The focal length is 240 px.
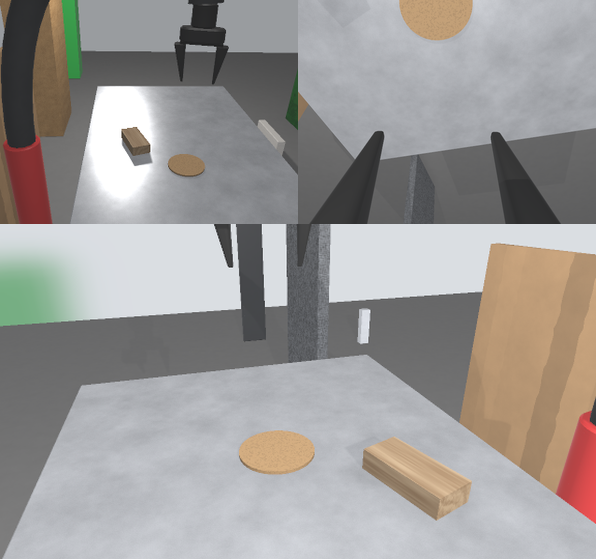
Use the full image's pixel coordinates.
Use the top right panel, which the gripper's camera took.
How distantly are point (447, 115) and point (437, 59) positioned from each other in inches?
4.58

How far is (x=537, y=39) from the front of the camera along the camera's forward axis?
33.1cm

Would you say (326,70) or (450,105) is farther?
(450,105)

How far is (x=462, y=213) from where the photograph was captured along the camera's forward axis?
2.751 meters

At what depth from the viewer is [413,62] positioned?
354 mm

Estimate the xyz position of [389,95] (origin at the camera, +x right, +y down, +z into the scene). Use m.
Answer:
(-0.096, -0.027, 0.397)

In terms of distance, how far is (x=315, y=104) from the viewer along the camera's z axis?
16.08 inches

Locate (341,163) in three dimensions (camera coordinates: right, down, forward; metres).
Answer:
(-0.901, 0.433, 2.027)

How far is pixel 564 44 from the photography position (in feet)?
1.104

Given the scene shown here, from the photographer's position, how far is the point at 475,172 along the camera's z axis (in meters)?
2.157

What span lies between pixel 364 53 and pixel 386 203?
249.9 centimetres

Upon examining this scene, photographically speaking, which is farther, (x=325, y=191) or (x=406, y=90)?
(x=325, y=191)

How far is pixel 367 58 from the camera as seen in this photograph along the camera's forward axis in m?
0.349

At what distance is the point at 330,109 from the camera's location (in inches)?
16.41

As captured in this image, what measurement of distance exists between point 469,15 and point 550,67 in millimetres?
153

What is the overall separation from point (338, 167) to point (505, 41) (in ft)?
6.878

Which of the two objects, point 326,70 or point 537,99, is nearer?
point 326,70
